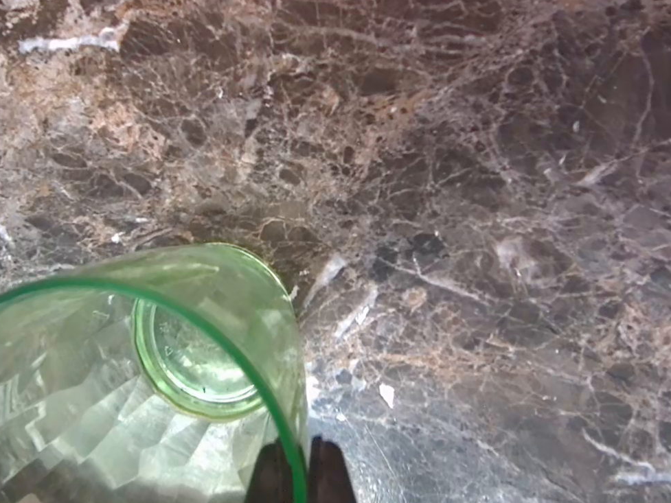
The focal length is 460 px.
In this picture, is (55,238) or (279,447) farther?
(55,238)

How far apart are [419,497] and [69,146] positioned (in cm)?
18.5

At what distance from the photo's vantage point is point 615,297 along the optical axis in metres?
0.17

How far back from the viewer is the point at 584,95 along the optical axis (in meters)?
0.16

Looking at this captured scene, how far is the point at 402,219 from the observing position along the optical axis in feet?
0.56

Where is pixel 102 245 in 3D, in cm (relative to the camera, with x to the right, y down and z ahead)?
(-9.3, -0.3, 17.6)

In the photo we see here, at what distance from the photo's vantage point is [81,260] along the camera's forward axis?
0.18m

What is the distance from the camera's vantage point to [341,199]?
0.17 m

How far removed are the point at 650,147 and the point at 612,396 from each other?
0.266 ft

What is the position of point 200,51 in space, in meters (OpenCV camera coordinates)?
(-0.050, -0.069, 0.161)

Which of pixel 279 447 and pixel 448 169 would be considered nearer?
pixel 279 447

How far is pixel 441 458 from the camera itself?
0.18 meters

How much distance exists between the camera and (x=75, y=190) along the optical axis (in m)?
0.17

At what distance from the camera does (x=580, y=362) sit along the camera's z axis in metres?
0.18

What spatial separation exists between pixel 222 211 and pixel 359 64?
7.1 centimetres

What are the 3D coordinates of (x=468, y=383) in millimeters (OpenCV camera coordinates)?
(47, 44, 179)

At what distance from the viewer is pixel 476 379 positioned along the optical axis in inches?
7.05

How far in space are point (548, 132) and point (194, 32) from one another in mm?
129

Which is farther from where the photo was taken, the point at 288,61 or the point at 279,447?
the point at 288,61

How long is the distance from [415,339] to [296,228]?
0.06 m

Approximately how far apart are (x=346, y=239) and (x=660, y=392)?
118mm
